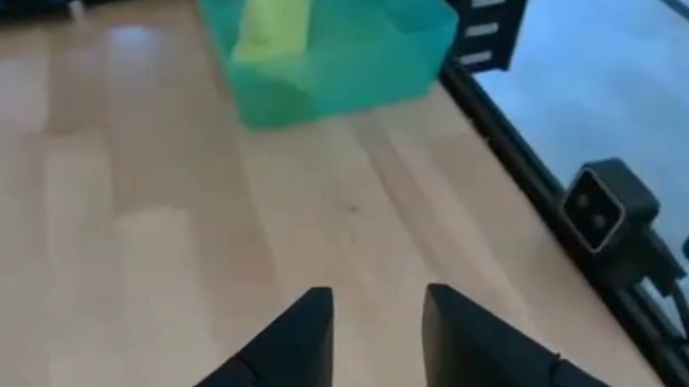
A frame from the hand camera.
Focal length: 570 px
Query: what is distance of pixel 377,354 to the camera
[centimetres]
Result: about 32.2 centimeters
Query: Give an estimate of the distance between pixel 419,163 and pixel 232,211. [centimetres]
Result: about 14.5 centimeters
Query: Is the distance from the camera to pixel 572,303 greater than the distance to pixel 39,6?
Result: no
Query: How far is pixel 172,67 away from pixel 325,335 in centimetres?
Result: about 47.9 centimeters
